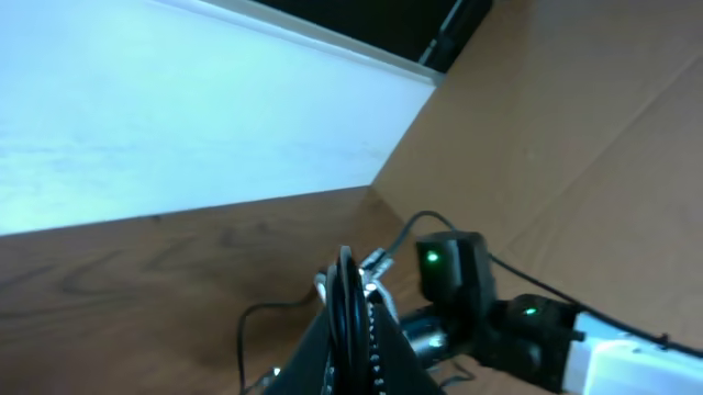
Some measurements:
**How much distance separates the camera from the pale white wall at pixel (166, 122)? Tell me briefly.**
It's 51.3 centimeters away.

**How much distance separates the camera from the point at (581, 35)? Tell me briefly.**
It's 75.3 centimeters away.

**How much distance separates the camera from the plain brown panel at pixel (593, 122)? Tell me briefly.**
It's 75.5 centimeters away.

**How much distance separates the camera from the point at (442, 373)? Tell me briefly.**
It's 67.5 centimeters away.

